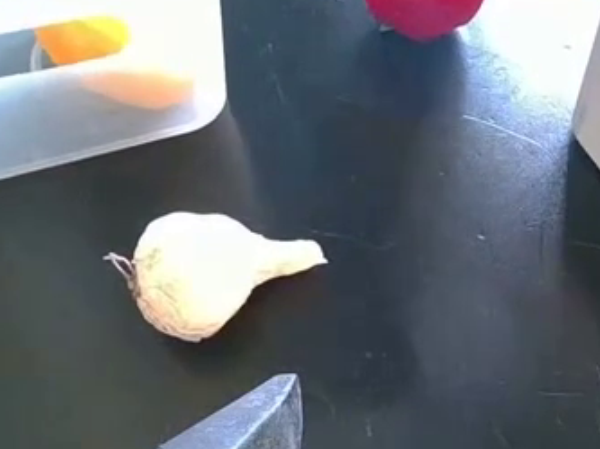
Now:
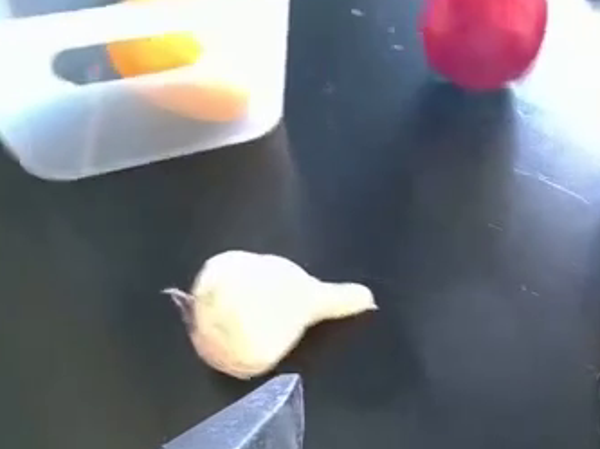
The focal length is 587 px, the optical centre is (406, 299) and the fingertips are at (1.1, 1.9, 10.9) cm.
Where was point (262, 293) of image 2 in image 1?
[208, 255]
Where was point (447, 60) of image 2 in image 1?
[389, 8]
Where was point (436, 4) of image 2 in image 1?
out of view
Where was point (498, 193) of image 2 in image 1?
[446, 143]
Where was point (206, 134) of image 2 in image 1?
[150, 124]
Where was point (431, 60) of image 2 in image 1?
[373, 10]
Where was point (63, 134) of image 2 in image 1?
out of view
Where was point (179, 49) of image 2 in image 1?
[107, 32]
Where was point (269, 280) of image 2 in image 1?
[212, 240]
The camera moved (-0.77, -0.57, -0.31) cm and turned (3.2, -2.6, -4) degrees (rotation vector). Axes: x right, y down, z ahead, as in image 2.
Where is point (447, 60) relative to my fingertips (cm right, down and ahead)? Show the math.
In image 1: (389, 8)
Lens distortion: small, but the parallax is too slight for a reliable depth
Estimated depth: about 30.7 cm
Right of the camera = (x - centre x) * depth / focal length = (447 - 406) * 30.7 / 587 = 2.1 cm
Down from the camera = (y - centre y) * depth / focal length = (60 - 299) * 30.7 / 587 = -12.5 cm
Offset = (right, down, depth) - fingertips = (2.1, -12.5, 30.7) - (1.1, 1.9, 10.9) = (1.0, -14.4, 19.8) cm
If I closed now, would that point be between the fingertips? no
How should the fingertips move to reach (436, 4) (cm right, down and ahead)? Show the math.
In image 1: out of view, so can't triangulate
Estimated depth: about 29.9 cm
Right of the camera = (x - centre x) * depth / focal length = (436 - 406) * 29.9 / 587 = 1.5 cm
Down from the camera = (y - centre y) * depth / focal length = (4 - 299) * 29.9 / 587 = -15.0 cm
Offset = (right, down, depth) - fingertips = (1.5, -15.0, 29.9) - (1.1, 1.9, 10.9) = (0.4, -16.9, 19.0) cm
If I closed now, would that point be between the fingertips? no
